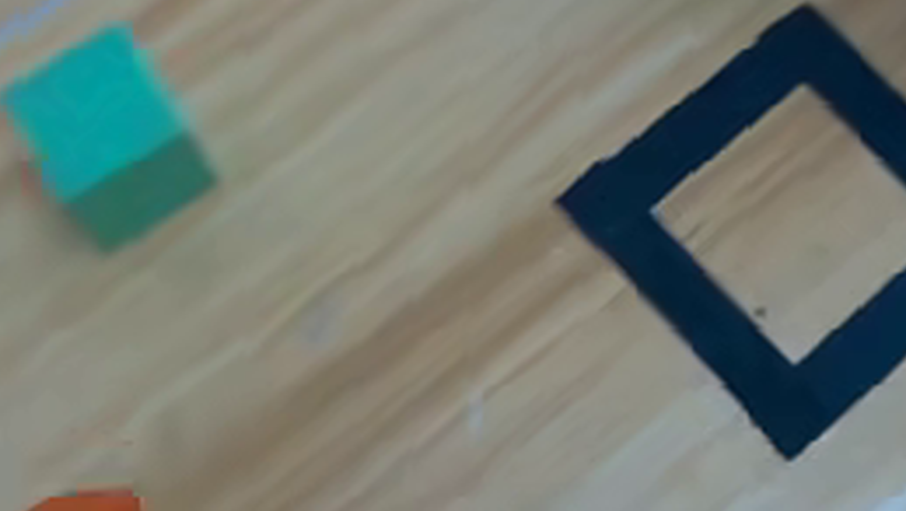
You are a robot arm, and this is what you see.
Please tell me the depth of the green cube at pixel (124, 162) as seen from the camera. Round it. Approx. 0.37 m.
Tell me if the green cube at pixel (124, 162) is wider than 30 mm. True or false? True.
